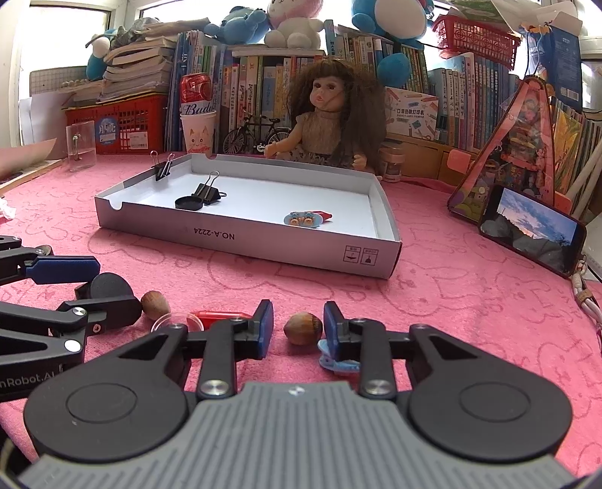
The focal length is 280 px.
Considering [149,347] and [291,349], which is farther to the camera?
[291,349]

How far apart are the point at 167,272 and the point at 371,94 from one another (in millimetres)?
416

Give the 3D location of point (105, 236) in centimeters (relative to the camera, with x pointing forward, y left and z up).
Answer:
(24.0, 19.6, 0.4)

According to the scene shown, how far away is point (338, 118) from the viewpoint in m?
0.457

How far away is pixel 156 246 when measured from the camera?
0.233 metres

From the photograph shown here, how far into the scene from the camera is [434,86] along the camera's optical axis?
500 millimetres

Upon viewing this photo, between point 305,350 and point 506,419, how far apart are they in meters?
0.129

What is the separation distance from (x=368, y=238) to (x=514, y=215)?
0.864ft

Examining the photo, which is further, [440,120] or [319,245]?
[440,120]

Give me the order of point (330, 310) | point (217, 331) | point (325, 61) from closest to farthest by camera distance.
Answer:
1. point (217, 331)
2. point (330, 310)
3. point (325, 61)

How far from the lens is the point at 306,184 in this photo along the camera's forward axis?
426mm

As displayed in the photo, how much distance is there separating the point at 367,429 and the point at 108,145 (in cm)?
81.6

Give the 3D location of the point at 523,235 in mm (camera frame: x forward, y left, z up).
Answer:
(292, -309, 5)

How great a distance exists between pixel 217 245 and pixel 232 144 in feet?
1.389

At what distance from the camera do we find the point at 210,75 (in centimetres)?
54.2

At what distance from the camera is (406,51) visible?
1.567 feet

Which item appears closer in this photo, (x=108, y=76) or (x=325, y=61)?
(x=325, y=61)

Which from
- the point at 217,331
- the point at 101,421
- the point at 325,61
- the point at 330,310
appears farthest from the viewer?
the point at 325,61

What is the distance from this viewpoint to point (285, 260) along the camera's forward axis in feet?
0.755

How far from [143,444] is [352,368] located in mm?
114

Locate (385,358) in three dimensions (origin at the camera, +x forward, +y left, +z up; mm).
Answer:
(69, -24, -32)

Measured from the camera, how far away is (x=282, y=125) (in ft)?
1.894

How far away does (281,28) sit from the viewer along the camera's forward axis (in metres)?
0.530
